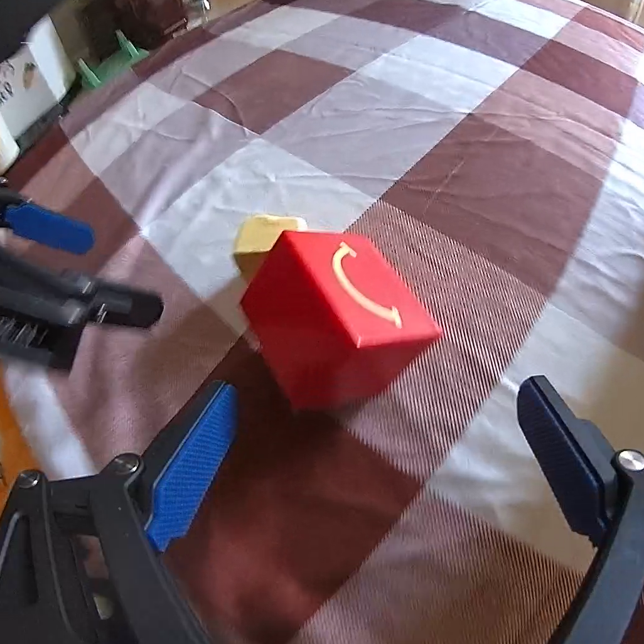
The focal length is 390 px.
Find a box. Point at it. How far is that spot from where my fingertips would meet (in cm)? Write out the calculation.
Where the fingertips would meet: pixel (383, 381), depth ≈ 12.9 cm
Box: pixel (335, 322), depth ≈ 10.3 cm
Forward = object depth - fingertip depth = 10.3 - 12.9 = -2.6 cm
Right of the fingertips ≈ -1.3 cm
Down from the fingertips ≈ -2.4 cm
Total distance = √(forward² + right² + down²) = √((-2.6)² + (-1.3)² + (-2.4)²) = 3.8 cm
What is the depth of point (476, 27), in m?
0.335
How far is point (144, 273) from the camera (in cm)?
18.7
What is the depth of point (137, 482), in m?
0.062
